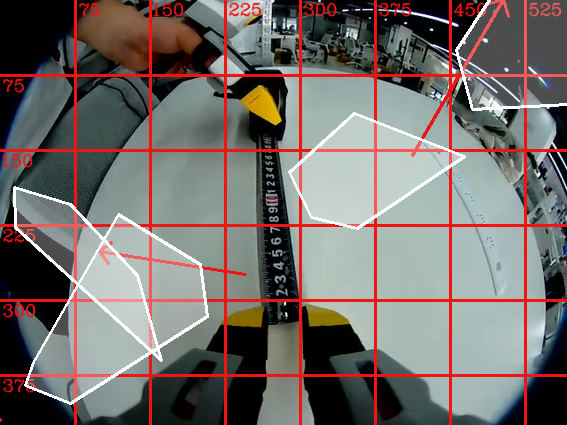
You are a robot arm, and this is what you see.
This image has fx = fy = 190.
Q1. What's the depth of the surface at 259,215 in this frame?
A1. ~0.160 m

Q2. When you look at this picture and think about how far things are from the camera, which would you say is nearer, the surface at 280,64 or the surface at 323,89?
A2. the surface at 323,89

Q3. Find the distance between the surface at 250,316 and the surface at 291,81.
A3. ~0.485 m

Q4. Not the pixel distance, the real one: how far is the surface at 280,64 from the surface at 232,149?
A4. ~4.252 m

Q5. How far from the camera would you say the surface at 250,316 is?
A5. ~0.089 m

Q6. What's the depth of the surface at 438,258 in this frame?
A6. ~0.153 m

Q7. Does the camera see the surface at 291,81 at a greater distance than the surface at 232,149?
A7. yes

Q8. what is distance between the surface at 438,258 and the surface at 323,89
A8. ~0.412 m

